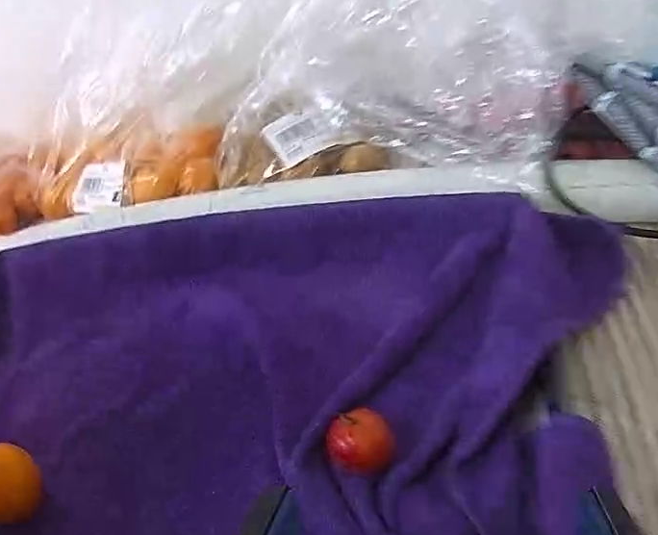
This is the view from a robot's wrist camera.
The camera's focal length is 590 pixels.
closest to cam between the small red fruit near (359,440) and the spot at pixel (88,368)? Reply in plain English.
Of the two, the small red fruit near (359,440) and the spot at pixel (88,368), the one nearest the camera is the small red fruit near (359,440).
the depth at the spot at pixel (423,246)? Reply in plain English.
The spot at pixel (423,246) sits 10.8 in from the camera.
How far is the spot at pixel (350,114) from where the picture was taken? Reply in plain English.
The spot at pixel (350,114) lies at roughly 12.7 in from the camera.
